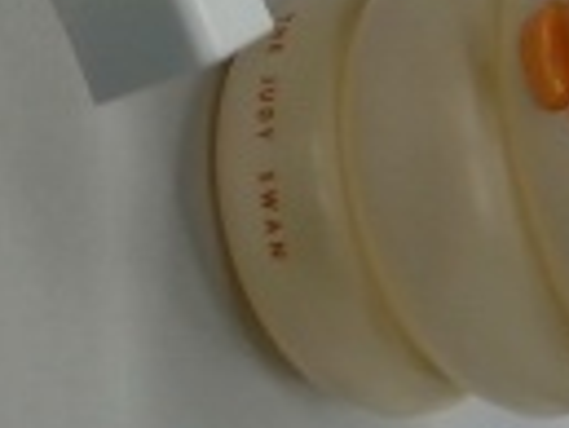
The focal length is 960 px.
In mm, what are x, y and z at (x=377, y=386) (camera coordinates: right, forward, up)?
(18, 205, -35)

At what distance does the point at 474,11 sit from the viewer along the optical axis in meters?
0.173

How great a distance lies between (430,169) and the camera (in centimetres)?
17.0

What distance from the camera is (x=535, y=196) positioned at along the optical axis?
0.163m

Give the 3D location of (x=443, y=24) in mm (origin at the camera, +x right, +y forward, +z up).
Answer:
(27, 174, 34)

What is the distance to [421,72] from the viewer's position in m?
0.172

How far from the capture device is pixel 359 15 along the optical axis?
0.642 ft

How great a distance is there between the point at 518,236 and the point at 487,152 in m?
0.015

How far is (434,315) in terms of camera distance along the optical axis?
0.182m

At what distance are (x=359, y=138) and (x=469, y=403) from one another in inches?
5.24

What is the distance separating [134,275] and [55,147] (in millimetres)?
30

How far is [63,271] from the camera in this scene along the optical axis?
170mm

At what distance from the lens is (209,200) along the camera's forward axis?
206mm

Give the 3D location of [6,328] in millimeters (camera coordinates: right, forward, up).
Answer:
(-47, 158, -19)

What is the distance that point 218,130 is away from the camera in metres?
0.199
